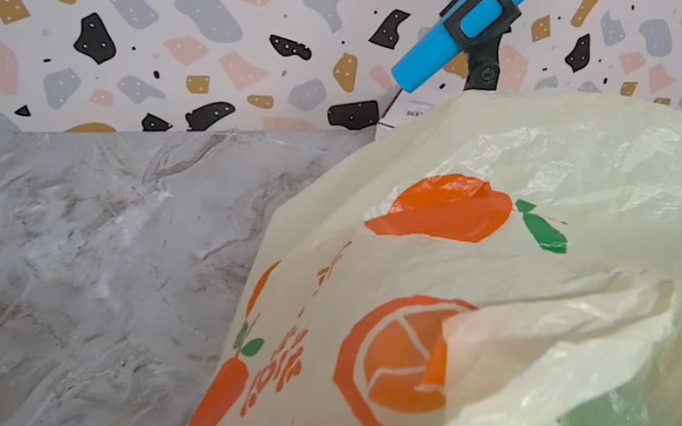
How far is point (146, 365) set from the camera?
40.4 centimetres

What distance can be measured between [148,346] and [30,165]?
0.219 metres

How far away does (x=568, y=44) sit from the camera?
0.629m

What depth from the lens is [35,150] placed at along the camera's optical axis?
554mm

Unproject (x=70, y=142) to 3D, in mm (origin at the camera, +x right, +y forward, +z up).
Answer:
(-237, 566, 61)

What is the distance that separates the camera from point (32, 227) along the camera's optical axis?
0.486 meters

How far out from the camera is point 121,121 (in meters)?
0.601

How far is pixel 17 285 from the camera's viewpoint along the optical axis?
1.459 ft

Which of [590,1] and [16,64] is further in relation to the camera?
[590,1]

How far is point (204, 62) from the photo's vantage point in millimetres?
577

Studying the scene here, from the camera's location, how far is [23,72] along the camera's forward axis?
55.7cm

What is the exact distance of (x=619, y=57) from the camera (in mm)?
647

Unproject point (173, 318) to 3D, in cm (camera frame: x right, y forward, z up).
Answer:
(-11.1, 43.3, -6.7)

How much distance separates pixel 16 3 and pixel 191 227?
0.751 feet

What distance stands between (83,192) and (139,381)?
0.188 meters

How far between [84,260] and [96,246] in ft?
0.047

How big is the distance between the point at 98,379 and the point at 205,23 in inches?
11.99

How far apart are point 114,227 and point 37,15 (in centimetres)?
18.8

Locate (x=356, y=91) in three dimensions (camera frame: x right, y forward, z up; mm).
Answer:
(21, 625, 122)
